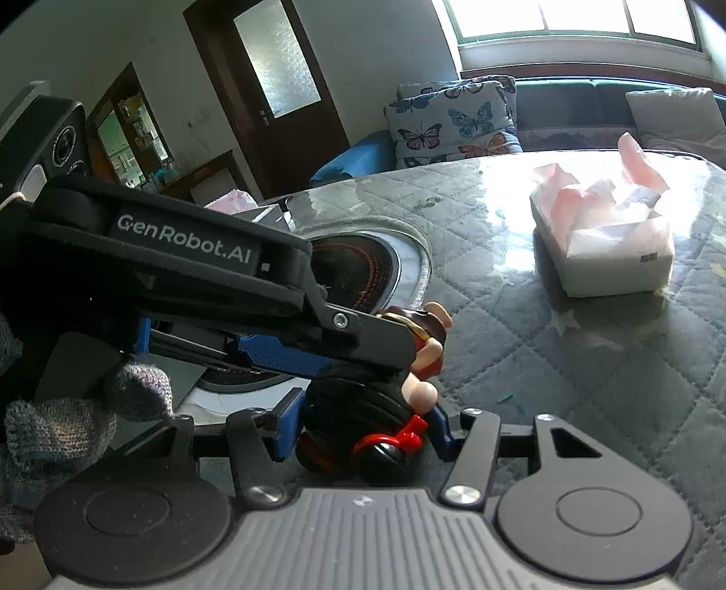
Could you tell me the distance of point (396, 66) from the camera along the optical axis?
1.523m

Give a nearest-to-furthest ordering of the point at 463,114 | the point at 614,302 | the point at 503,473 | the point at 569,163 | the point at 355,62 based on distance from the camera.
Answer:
the point at 503,473 → the point at 614,302 → the point at 569,163 → the point at 463,114 → the point at 355,62

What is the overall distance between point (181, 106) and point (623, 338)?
3.079m

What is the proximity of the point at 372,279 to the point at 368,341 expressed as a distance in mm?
182

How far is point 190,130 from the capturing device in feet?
7.344

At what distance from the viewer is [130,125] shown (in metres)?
2.455

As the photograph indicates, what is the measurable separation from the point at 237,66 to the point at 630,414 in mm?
2887

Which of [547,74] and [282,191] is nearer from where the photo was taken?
[547,74]

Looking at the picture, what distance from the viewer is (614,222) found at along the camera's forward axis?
15.3 centimetres

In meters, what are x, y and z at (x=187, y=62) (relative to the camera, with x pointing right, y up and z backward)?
(-1.368, 1.956, -1.811)

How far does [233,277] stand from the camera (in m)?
0.071

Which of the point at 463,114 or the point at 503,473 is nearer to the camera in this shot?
the point at 503,473

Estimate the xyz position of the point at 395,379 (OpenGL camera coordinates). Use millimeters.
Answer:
(13, -27, -137)

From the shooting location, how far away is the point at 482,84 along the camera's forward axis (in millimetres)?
1205

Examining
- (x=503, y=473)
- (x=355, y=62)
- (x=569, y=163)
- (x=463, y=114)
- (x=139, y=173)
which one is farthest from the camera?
(x=139, y=173)

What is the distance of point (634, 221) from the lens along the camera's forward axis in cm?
14.5

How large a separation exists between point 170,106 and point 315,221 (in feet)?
9.205

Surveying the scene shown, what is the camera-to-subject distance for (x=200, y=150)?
7.710ft

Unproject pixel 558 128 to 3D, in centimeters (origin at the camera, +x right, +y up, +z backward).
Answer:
(97.4, 92.6, -128.6)

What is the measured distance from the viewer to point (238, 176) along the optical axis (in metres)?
2.410

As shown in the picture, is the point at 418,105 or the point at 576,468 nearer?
the point at 576,468

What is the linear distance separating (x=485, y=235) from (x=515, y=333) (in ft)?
0.430

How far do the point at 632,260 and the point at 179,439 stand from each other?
0.235 m
